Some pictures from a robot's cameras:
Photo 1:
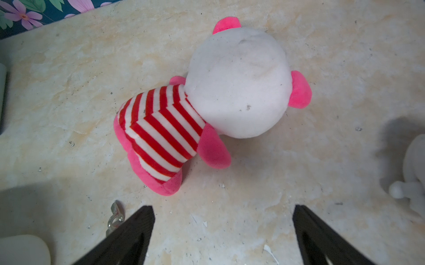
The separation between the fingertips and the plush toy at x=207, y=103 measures 3.2in.
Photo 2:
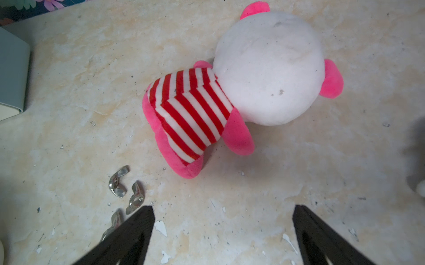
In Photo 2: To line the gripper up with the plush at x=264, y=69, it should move 1.5in to the right and 2.9in up.
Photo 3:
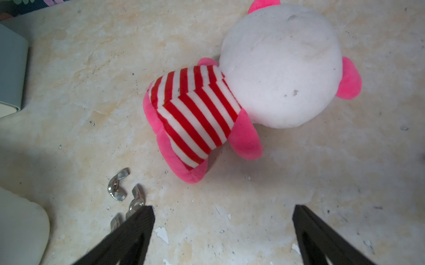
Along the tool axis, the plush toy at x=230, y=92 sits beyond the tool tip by 2.5in.
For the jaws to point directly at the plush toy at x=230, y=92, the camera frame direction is up.
